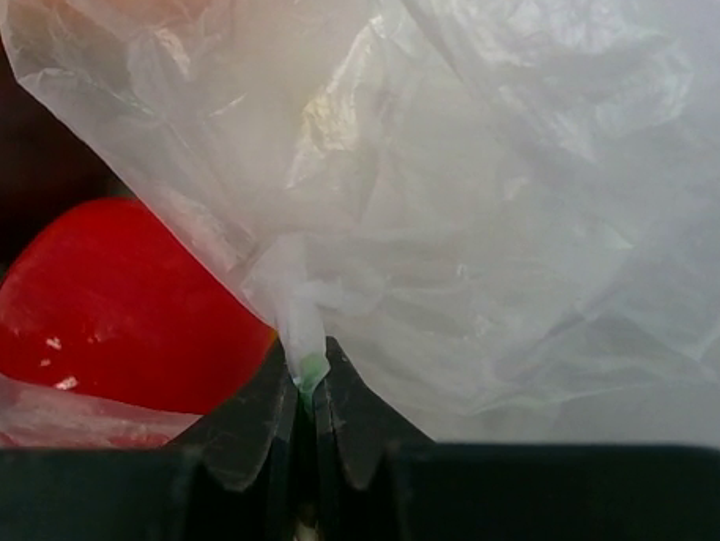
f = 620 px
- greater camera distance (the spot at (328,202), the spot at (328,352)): the spot at (328,202)
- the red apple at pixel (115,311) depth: 14.0 centimetres
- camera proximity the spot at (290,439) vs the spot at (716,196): the spot at (290,439)
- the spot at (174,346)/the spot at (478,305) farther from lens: the spot at (478,305)
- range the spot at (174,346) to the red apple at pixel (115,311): 1.6 centimetres
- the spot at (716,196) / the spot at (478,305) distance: 6.7 centimetres
